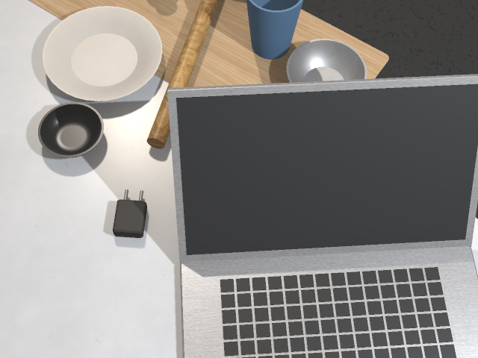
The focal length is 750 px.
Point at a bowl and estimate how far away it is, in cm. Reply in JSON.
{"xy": [71, 130], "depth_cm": 100.2}
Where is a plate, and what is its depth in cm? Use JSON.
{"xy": [102, 53], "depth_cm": 106.3}
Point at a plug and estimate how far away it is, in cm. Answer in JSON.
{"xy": [130, 217], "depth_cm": 92.6}
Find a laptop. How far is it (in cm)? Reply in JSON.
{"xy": [327, 218], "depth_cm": 89.1}
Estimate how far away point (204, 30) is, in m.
1.064
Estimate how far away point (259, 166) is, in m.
0.854
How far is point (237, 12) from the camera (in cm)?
110.9
